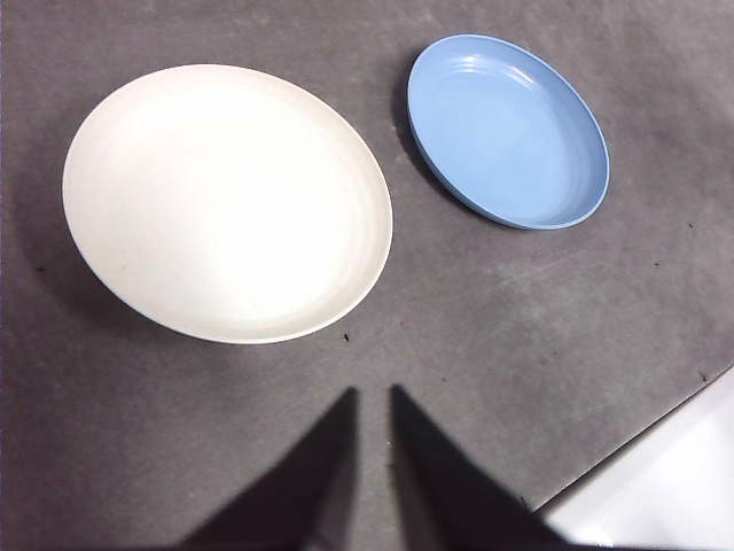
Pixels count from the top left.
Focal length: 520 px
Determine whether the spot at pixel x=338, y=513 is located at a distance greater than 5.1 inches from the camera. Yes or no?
No

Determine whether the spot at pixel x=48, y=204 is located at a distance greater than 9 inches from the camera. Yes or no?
Yes

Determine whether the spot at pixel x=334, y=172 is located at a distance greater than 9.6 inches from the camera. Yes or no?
Yes

